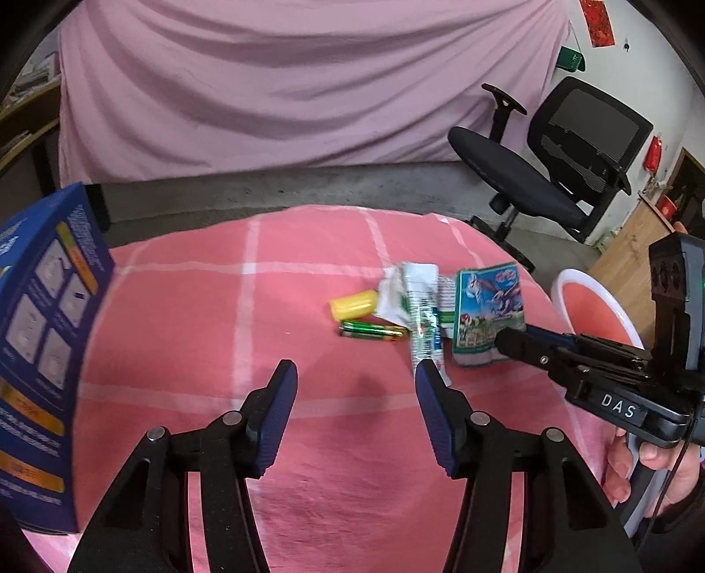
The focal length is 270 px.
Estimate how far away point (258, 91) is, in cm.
59.4
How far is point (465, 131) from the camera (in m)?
0.717
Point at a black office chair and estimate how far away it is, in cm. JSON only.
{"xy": [529, 176], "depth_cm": 57.4}
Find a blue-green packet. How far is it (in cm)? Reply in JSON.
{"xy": [489, 318], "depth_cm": 14.8}
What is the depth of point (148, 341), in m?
0.120
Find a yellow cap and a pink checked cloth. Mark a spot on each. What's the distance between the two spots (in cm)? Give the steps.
Yellow cap: at (355, 304), depth ≈ 16.8 cm
Pink checked cloth: at (309, 273), depth ≈ 19.0 cm
Gap across the image ≈ 3.9 cm
Depth gap = 19.0 - 16.8 = 2.2 cm
Distance = sqrt(gap across the image^2 + depth gap^2) = sqrt(3.9^2 + 2.2^2) = 4.5 cm
